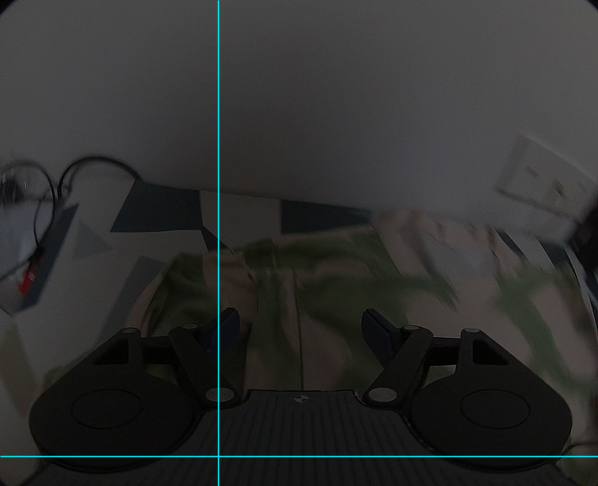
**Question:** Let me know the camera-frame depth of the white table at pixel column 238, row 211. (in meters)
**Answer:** 0.296

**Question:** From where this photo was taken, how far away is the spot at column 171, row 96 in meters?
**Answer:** 0.239

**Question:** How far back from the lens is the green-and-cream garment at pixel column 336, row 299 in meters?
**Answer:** 0.217

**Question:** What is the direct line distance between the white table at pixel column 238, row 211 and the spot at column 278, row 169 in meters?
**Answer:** 0.065

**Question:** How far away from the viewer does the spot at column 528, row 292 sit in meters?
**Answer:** 0.254

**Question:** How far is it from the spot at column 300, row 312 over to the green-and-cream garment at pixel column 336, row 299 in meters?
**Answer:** 0.032

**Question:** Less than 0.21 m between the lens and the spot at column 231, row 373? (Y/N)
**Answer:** Y

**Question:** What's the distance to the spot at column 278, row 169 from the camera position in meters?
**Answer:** 0.308

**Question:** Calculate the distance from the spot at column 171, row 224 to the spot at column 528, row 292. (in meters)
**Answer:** 0.417

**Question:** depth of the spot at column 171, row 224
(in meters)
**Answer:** 0.269

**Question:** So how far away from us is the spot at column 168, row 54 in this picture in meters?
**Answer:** 0.207

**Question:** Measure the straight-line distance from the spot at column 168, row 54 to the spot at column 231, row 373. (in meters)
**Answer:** 0.289

